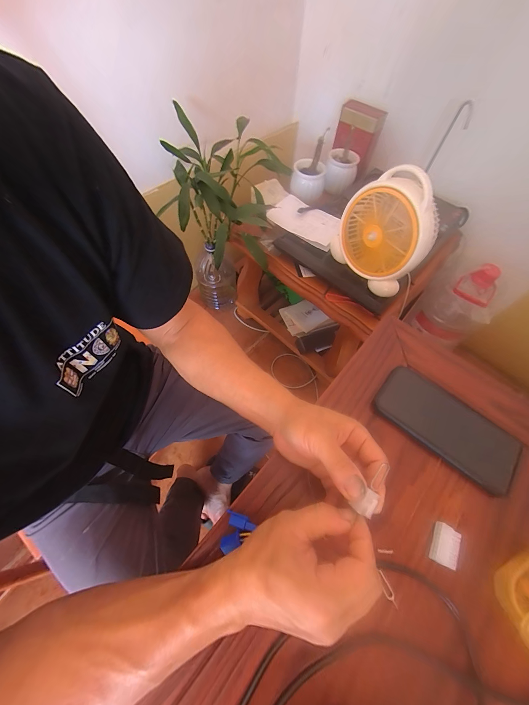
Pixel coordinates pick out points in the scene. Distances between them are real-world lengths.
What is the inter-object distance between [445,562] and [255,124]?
154.4 centimetres

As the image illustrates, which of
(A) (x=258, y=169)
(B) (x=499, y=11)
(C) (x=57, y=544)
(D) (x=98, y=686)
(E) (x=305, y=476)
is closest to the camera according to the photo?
(D) (x=98, y=686)

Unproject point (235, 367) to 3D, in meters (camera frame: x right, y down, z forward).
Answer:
(-0.036, 0.018, 0.321)

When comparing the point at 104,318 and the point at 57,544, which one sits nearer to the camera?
the point at 104,318

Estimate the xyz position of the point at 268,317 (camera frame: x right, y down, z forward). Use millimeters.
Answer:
(17, -150, 1135)

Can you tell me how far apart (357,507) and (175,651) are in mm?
166

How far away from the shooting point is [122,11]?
24.04 inches

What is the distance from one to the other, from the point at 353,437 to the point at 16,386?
285mm

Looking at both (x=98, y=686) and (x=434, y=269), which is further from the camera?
(x=434, y=269)

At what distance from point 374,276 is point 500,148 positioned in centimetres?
62.5

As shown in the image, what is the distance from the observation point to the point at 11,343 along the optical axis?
0.592ft

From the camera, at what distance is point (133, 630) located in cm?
19.1

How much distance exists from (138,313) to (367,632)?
384 mm

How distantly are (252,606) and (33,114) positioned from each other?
0.352m

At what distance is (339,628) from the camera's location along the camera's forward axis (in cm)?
17.3

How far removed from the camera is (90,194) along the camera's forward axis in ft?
0.615

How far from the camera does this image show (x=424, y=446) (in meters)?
0.314

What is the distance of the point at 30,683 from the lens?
6.98 inches

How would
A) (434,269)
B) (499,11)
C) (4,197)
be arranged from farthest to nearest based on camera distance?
(434,269)
(499,11)
(4,197)

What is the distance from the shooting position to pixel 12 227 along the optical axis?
16.4 centimetres

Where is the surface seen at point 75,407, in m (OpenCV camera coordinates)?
(-0.187, 0.055, 0.261)

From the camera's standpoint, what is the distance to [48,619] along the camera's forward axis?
0.678 ft

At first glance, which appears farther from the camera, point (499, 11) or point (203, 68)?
point (203, 68)
